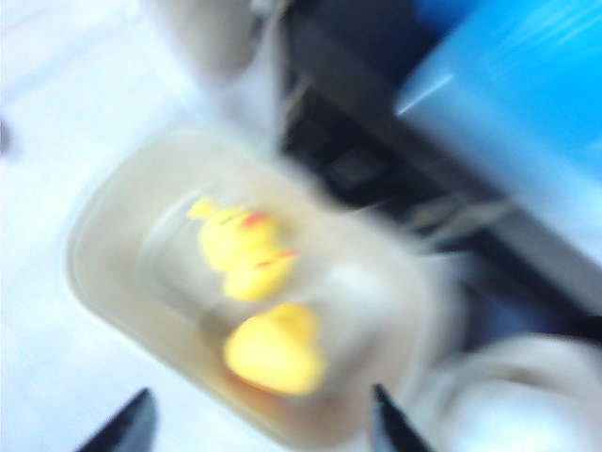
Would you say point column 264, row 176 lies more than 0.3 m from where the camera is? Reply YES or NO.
NO.
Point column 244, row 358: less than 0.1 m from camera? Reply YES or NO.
NO.
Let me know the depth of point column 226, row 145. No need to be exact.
0.22 m.
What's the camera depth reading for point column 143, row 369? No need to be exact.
0.24 m.
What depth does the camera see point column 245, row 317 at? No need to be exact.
0.24 m.
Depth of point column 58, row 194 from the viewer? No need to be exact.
0.26 m.
